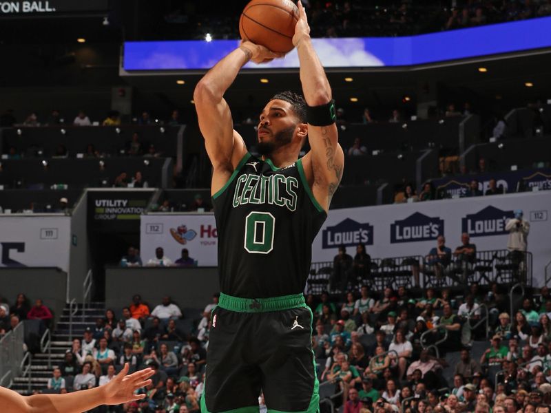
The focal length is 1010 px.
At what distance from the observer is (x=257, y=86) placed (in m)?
35.3

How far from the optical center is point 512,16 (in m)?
31.1

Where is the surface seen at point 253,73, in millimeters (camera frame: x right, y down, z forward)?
(-740, -4404, 33312)

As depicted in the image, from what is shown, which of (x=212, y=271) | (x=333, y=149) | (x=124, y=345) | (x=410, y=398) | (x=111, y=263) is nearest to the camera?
(x=333, y=149)

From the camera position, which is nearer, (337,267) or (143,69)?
(337,267)

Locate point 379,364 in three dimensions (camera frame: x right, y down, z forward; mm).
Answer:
(1923, 2913, 18578)

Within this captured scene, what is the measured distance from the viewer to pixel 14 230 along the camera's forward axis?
1141 inches

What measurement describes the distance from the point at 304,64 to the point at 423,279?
19.7 meters

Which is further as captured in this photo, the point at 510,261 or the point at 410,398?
the point at 510,261

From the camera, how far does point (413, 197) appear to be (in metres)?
26.7

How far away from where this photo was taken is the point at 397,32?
109ft

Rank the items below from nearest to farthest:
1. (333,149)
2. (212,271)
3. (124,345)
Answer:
(333,149)
(124,345)
(212,271)

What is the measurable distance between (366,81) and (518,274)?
41.7 ft

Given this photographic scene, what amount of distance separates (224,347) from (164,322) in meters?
19.3

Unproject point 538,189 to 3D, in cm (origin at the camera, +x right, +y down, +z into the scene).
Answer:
(657, -42, 2512)

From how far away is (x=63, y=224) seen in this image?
29.2 m

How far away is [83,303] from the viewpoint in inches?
1094

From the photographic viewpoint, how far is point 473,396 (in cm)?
1585

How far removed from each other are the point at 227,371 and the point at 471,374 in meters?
12.9

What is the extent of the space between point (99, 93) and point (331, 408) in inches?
888

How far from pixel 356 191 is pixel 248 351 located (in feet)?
77.5

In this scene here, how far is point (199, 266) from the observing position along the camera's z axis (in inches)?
1090

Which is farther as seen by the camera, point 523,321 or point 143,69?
point 143,69
